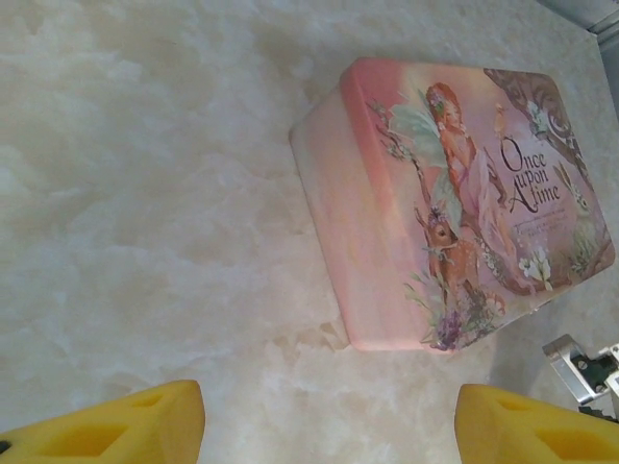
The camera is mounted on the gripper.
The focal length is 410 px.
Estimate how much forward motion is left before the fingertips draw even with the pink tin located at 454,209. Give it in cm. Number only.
17.0

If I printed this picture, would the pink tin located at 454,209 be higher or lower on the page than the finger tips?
higher

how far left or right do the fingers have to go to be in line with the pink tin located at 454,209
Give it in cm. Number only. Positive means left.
-7.7

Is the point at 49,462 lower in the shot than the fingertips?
yes

